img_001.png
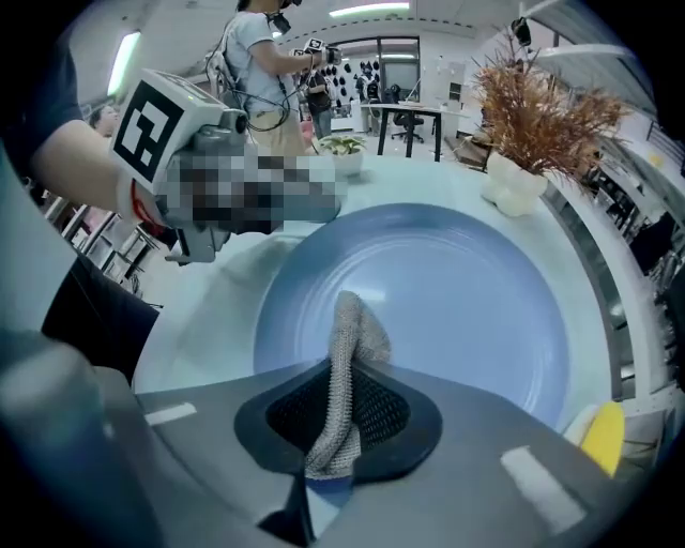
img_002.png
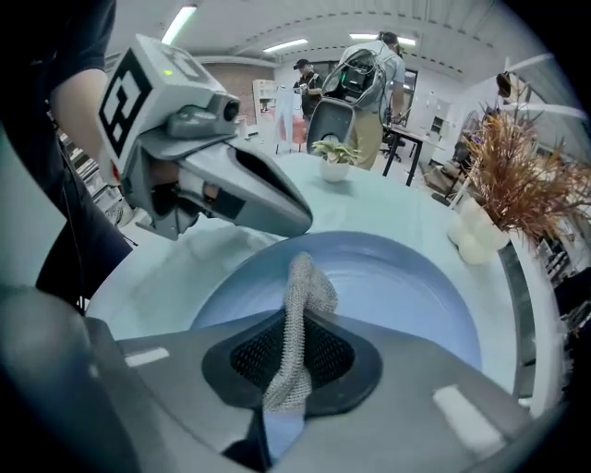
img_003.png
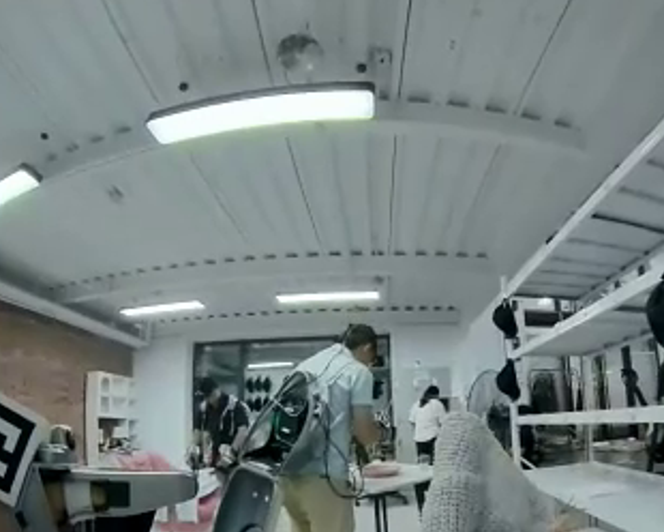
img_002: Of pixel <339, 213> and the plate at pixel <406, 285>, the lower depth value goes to the plate at pixel <406, 285>.
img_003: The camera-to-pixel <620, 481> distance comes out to 0.873 meters.
